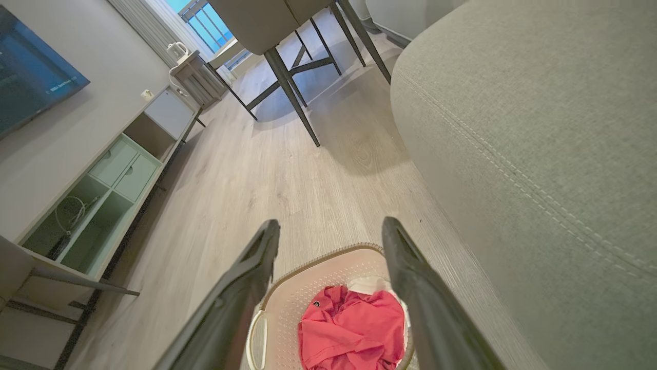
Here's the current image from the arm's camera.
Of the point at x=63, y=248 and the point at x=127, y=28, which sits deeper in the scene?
The point at x=127, y=28
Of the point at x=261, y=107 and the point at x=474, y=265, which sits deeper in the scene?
The point at x=261, y=107
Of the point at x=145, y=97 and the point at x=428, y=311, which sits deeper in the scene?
The point at x=145, y=97
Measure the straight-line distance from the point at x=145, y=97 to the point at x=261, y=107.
Roughly 4.6 feet
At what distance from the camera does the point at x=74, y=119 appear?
Roughly 5.9 feet
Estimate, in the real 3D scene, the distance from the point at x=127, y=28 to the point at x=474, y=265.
Roughly 12.8 feet
